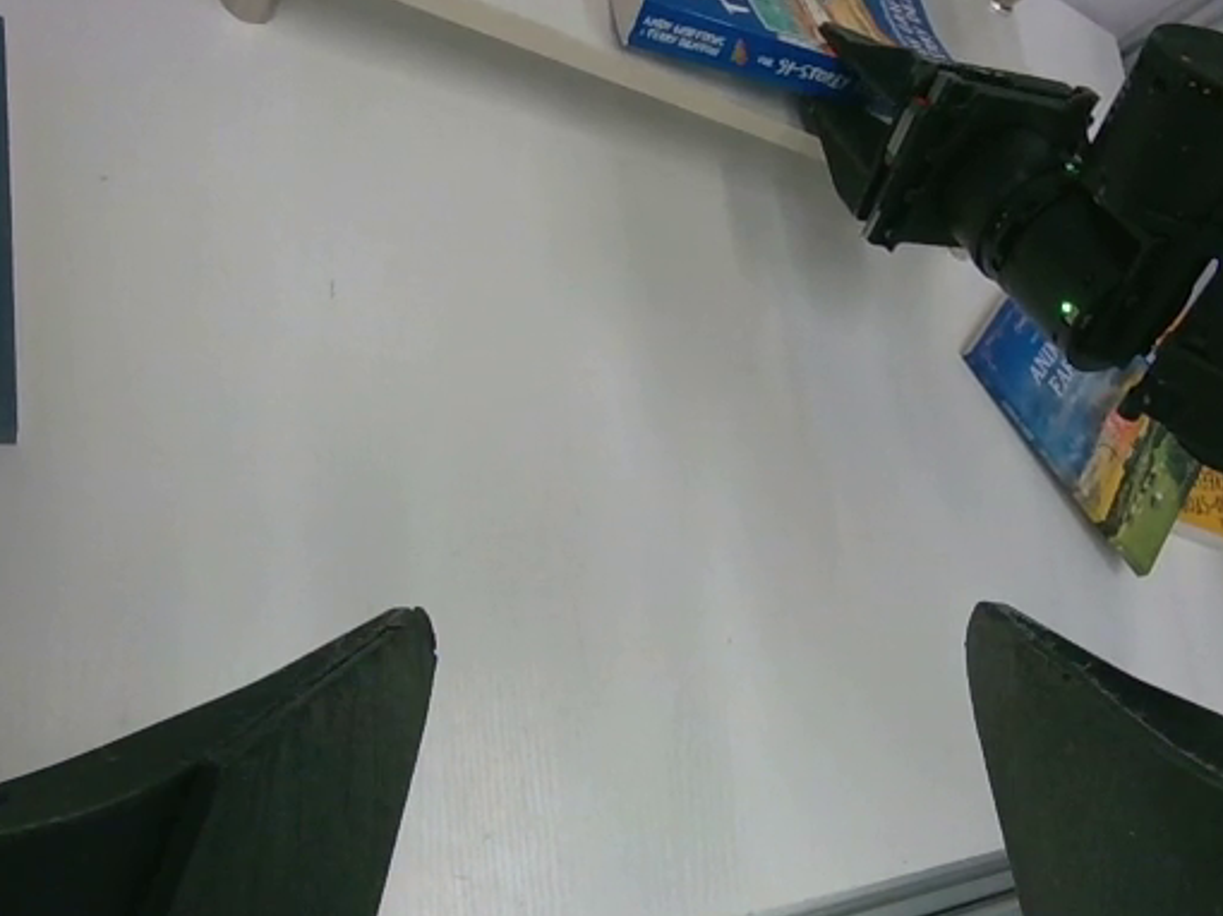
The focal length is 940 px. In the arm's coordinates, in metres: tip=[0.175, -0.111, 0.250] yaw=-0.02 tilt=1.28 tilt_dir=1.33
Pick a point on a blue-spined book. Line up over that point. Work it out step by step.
Blue-spined book: pixel (739, 3)
Going straight down, the gripper lands at: (307, 739)
Error right in the image ≈ 0.122 m
Error up in the image ≈ 0.331 m
Image right, in the arm's axes = (cos(yaw), sin(yaw)) = (cos(-0.02), sin(-0.02)) = (1.000, -0.020)
Image up, in the arm's axes = (-sin(yaw), cos(yaw)) = (0.020, 1.000)
Move = error right × image right + error up × image up = 0.122 × (1.000, -0.020) + 0.331 × (0.020, 1.000) = (0.129, 0.329) m
New position = tip + move = (0.175, -0.111) + (0.129, 0.329) = (0.304, 0.218) m
Length of the move = √(0.129² + 0.329²) = 0.353 m
Lined up to begin with (within 0.02 m)? 0.353 ≥ 0.02, so no
